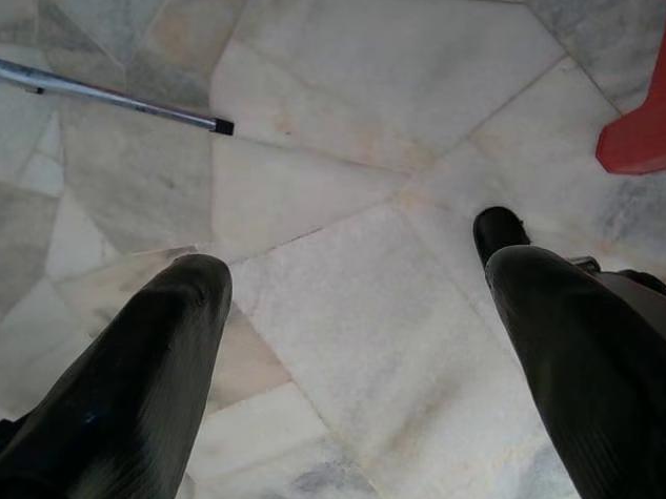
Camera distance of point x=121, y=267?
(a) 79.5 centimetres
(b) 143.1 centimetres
a

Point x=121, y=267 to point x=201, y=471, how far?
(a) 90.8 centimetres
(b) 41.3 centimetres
b

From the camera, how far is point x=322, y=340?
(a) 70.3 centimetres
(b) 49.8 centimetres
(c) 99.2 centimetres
a

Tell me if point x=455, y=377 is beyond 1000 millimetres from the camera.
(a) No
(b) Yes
a

